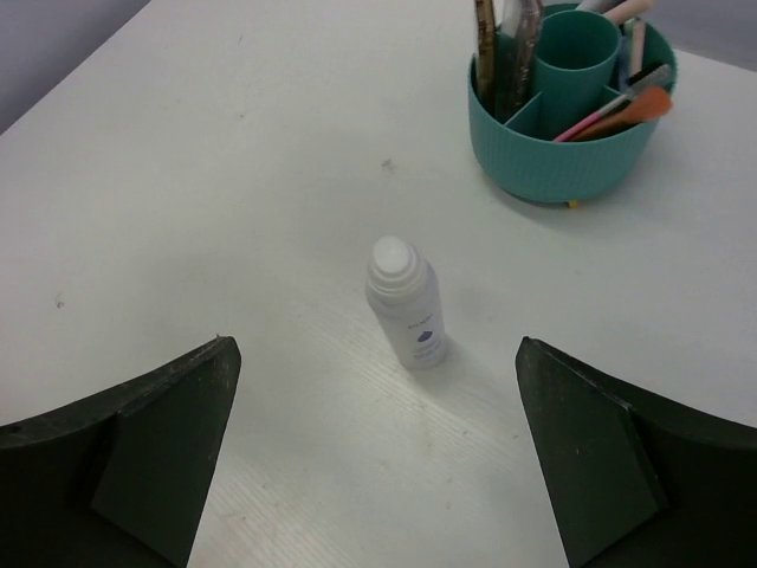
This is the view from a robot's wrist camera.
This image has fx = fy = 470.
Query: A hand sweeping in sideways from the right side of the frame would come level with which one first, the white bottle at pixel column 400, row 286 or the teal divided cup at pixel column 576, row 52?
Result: the teal divided cup
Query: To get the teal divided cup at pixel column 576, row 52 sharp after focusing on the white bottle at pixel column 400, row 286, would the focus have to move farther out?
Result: yes
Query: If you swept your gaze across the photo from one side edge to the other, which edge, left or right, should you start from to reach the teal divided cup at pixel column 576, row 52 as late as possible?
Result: left
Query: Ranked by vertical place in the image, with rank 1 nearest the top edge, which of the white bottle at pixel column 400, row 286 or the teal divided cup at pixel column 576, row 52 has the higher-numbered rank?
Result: the white bottle
